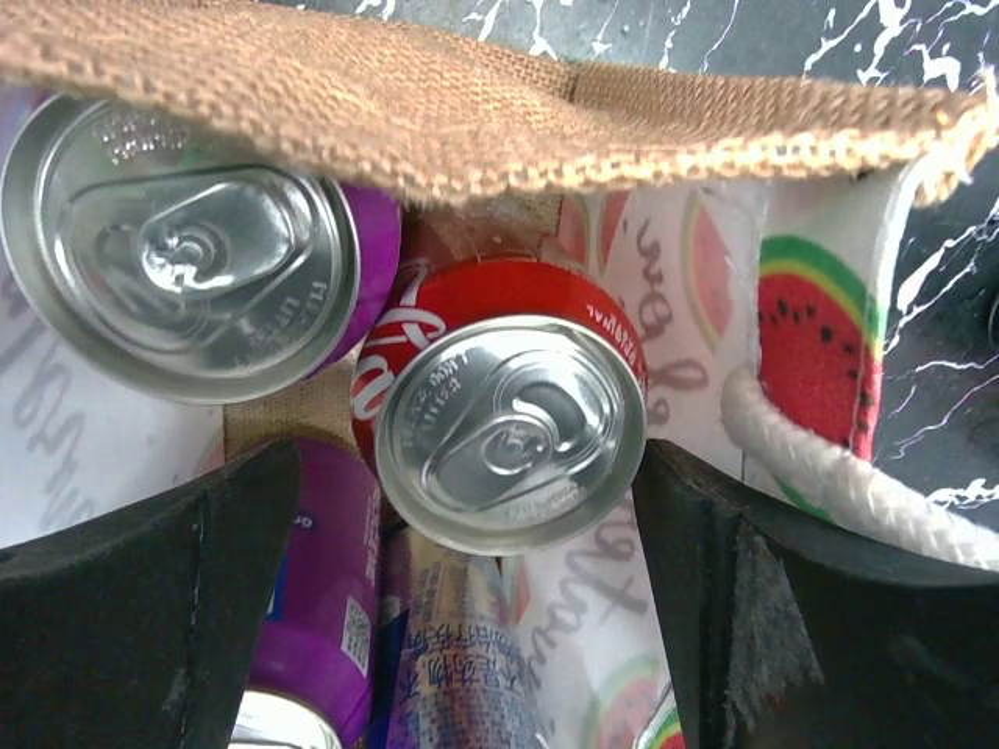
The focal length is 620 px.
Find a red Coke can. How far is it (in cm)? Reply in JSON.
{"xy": [497, 390], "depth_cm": 11.4}
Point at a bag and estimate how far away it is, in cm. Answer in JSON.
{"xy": [428, 116], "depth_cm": 8.4}
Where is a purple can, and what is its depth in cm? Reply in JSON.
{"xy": [314, 662], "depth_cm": 15.2}
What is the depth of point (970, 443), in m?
0.287
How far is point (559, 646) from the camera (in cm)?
18.8
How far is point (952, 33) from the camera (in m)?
0.207
